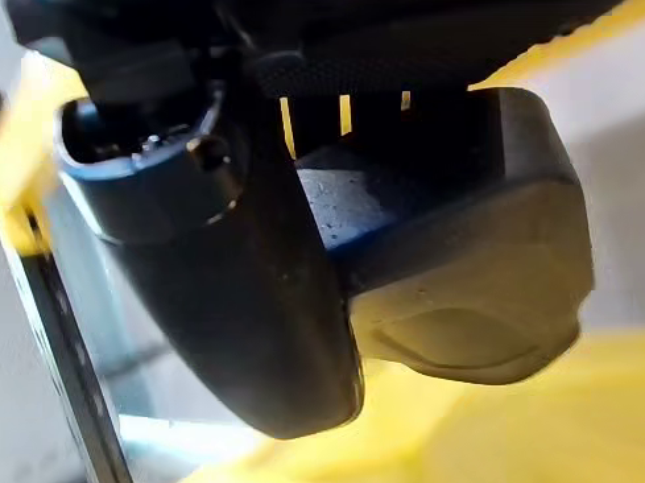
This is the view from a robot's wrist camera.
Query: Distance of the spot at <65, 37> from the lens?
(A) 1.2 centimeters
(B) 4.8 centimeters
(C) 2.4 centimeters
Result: B
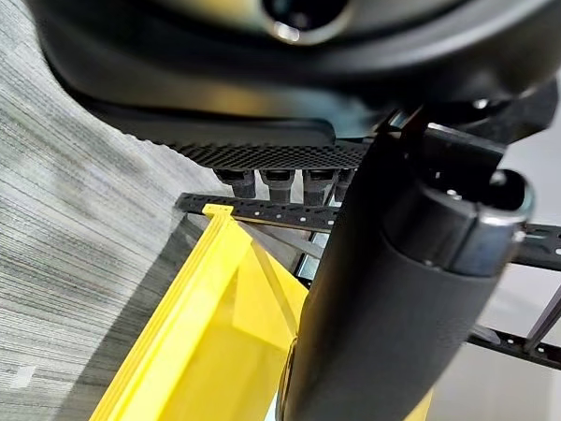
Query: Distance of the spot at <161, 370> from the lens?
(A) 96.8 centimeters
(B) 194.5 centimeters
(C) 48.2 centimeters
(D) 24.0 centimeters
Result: C
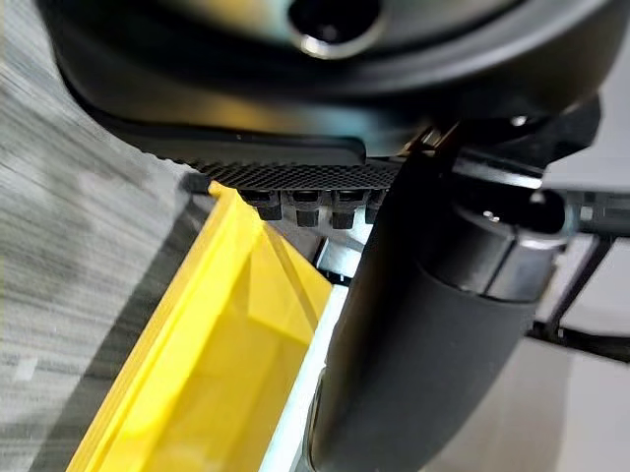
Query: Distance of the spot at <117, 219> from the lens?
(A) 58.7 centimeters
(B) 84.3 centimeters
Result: A
